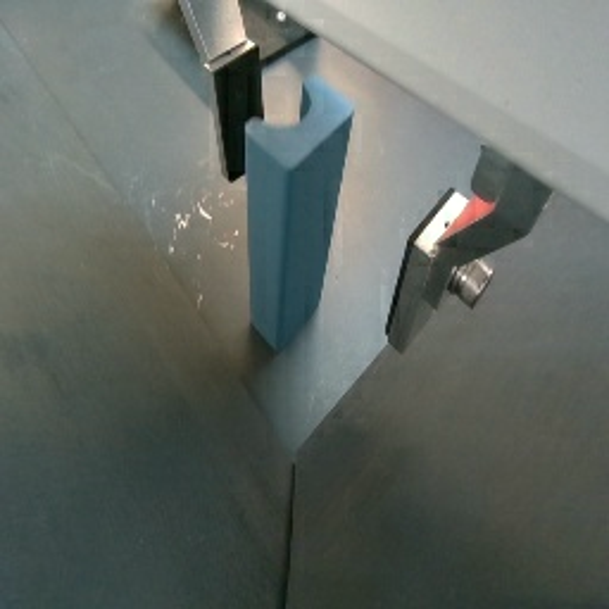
(1) Does the spot at <529, 484> sit beyond the 6.9 centimetres mark from the camera? True or false?
Solution: true
(2) How far back from the lens is the spot at <231, 222>, in cm?
Solution: approx. 24.5 centimetres
(3) Tell me if the spot at <160, 34> is nearer to the camera than 20 centimetres. True or false?
Solution: false
(4) I need the actual distance from the spot at <82, 522> to the spot at <350, 63>, not the on-screen one. Use cm.
Solution: approx. 32.9 centimetres
